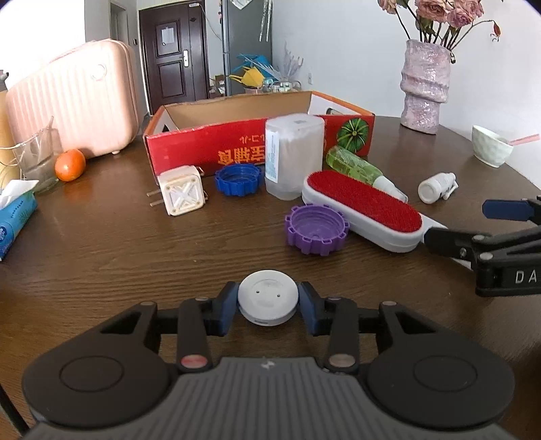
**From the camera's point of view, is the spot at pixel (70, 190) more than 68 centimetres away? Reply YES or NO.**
NO

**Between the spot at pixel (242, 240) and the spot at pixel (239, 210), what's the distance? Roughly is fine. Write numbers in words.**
Five centimetres

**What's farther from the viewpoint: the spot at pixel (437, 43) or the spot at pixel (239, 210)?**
The spot at pixel (437, 43)

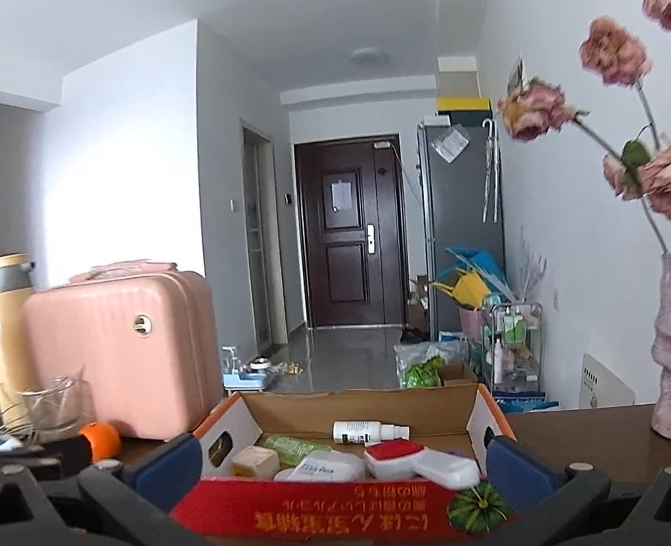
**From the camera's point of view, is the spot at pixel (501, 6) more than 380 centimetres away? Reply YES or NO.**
NO

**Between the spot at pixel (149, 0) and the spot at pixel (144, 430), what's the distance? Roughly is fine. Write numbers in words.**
Two hundred seventy-eight centimetres

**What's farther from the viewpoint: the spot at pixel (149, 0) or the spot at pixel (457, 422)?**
The spot at pixel (149, 0)

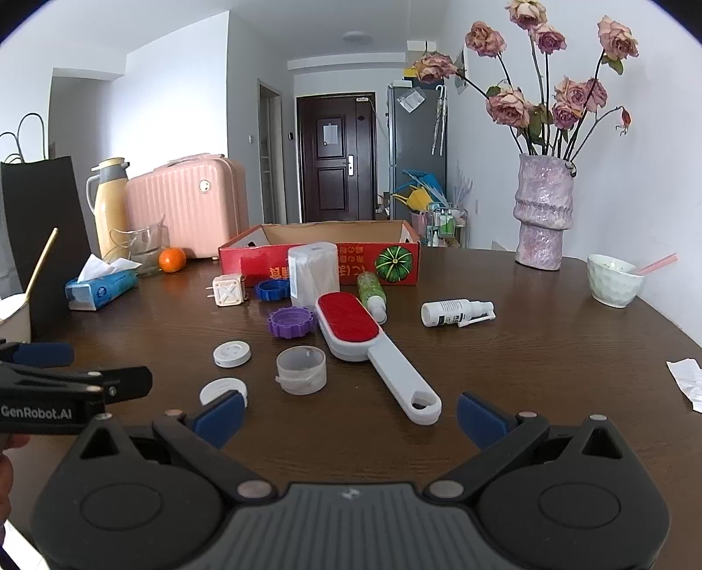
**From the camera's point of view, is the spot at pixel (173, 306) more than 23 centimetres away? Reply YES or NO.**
YES

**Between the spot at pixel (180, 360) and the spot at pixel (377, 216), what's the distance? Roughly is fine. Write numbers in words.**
Four hundred forty-four centimetres

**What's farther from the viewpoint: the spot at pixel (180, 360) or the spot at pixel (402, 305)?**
The spot at pixel (402, 305)

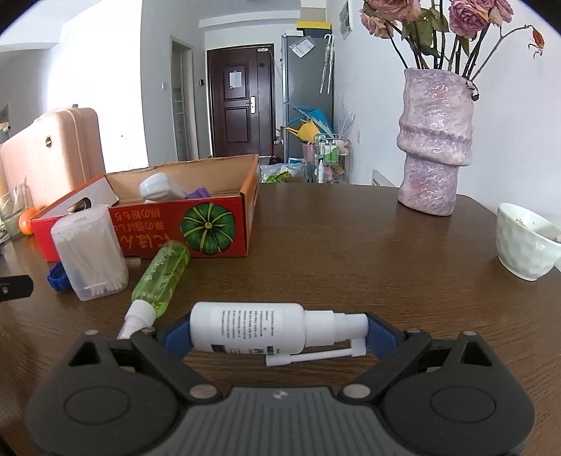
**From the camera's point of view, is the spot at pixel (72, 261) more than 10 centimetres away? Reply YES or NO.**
YES

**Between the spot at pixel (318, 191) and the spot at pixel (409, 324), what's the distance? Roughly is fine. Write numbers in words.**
Thirty-two centimetres

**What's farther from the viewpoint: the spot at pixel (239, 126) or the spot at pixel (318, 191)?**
The spot at pixel (239, 126)

